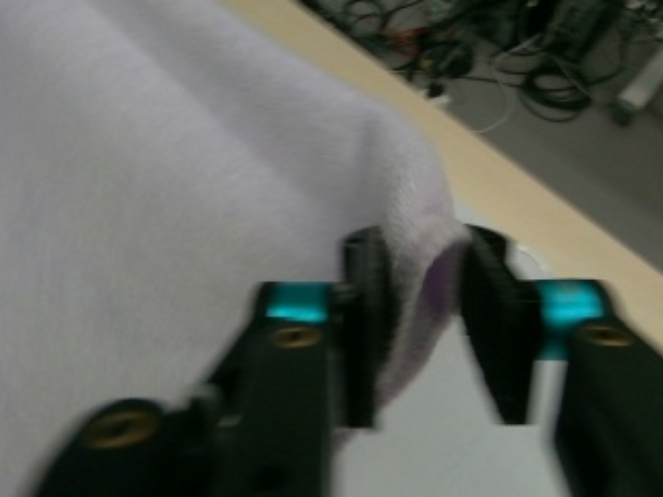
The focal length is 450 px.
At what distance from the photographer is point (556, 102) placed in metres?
1.248

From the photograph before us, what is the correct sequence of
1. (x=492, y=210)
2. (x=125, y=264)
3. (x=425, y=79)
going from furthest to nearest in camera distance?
(x=425, y=79) → (x=492, y=210) → (x=125, y=264)

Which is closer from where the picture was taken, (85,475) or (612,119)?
(85,475)

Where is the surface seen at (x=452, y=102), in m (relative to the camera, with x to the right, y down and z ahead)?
(0.347, -0.417, 1.255)

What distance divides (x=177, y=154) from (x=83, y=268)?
0.250 ft

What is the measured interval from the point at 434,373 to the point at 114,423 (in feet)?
0.661

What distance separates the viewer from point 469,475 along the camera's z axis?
212 millimetres

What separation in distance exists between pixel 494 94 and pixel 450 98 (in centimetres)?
13.4

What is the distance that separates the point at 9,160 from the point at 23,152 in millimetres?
11

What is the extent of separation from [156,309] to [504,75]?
4.482 ft

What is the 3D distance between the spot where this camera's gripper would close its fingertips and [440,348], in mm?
148

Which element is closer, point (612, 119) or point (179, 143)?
point (179, 143)

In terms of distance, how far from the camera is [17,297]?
0.242 metres

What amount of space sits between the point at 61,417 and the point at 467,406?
0.195 meters

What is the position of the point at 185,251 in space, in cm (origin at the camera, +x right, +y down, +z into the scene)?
(-6.9, 0.2, 22.1)

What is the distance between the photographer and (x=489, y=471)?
0.698 feet

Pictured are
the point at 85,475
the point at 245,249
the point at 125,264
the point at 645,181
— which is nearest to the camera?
the point at 85,475

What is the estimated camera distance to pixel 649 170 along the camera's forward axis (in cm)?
111.6

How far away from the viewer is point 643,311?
10.15 inches

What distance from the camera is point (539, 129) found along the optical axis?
3.929 feet

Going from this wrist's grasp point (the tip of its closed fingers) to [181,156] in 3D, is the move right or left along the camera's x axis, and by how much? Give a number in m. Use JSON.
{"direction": "left", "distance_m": 0.092}

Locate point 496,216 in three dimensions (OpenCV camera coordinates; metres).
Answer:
(0.111, -0.022, 0.295)

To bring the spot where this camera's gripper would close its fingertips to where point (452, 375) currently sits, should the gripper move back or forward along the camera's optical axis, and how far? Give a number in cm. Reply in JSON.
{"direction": "forward", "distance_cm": 12.6}

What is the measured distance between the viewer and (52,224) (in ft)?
0.821

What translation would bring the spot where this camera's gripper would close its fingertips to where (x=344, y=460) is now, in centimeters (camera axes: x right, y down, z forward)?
(-1.3, 9.3, 10.4)

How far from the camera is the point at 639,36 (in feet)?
4.683

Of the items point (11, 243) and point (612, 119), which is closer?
point (11, 243)
